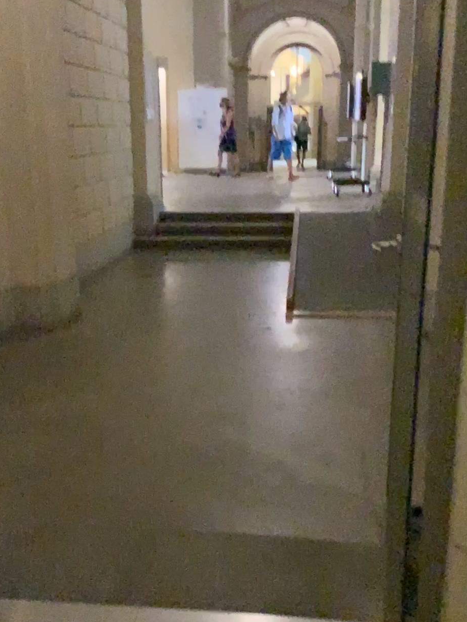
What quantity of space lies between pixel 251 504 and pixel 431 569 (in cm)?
114

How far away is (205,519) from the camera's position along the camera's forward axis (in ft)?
10.1

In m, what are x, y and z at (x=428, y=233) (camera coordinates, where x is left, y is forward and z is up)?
(-0.50, 2.13, 0.20)

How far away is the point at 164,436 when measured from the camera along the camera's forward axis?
12.9 feet

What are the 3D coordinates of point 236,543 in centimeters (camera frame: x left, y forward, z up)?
(-1, 288, -84)

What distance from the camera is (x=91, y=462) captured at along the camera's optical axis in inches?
142

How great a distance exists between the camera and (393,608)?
2388 mm

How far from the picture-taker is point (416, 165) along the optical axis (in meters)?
2.28

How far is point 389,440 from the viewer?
2.35 metres

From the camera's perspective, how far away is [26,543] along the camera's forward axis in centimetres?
288

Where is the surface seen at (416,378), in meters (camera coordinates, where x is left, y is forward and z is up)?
(-0.50, 2.25, -0.19)

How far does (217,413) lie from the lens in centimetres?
422

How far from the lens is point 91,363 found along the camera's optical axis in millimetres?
4957
